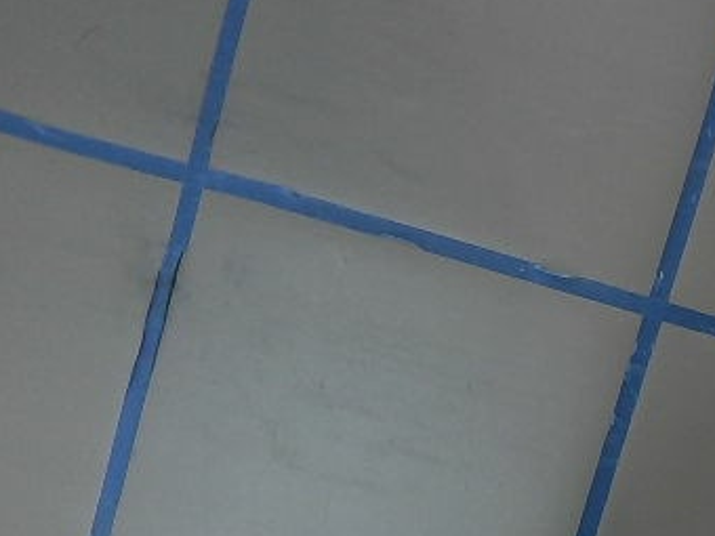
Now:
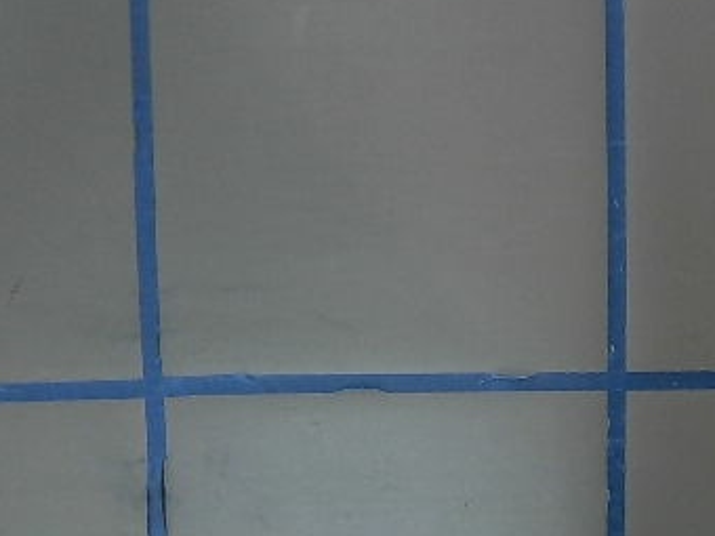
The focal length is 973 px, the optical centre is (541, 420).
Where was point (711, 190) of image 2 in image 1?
out of view
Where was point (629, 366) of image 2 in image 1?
[673, 298]
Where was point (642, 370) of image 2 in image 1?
[684, 306]
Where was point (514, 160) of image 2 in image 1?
[621, 58]
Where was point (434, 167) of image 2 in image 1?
[540, 40]
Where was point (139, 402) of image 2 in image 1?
[176, 186]
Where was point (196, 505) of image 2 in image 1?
[202, 305]
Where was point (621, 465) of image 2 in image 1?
[634, 394]
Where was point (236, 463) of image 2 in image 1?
[255, 276]
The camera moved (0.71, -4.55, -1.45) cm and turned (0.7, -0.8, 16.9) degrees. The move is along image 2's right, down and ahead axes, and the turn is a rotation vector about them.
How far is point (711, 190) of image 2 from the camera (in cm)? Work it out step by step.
In image 1: out of view, so can't triangulate
Depth ≈ 50.2 cm
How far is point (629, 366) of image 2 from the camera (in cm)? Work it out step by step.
In image 1: (673, 298)
Lens distortion: small
With the camera's turn undone = (673, 298) rotated by (-0.7, 0.8, -16.9) degrees = (647, 275)
Parallax in y = 275 − 366 = -91 px
Pixels from centre = 275 − 420 = -145 px
Depth = (focal length × move down − pixels from centre × move ahead) ÷ parallax = (973 × (-4.55) − (-145) × (-1.45)) ÷ (-91) = (-4427.15 − 210.25) ÷ (-91) = -4637.4 ÷ (-91) = 51.0 cm
